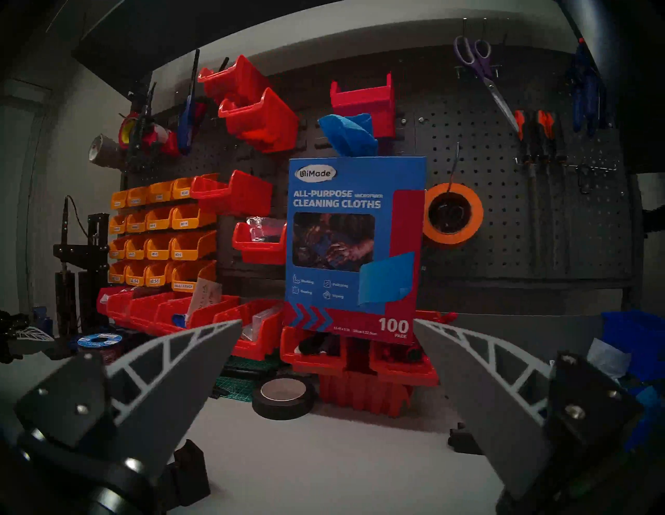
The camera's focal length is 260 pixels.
**Question:** How far back from the lens is the pegboard at <522, 230> in centimeters? Just the number.
**Answer:** 43.4

**Question:** For point <459, 295> and point <140, 210>, whose distance to the camera is larger?
**Answer:** point <140, 210>

**Question:** Find the depth of point <316, 302>. Report lengths in centimeters. Just the number.
**Answer:** 34.3

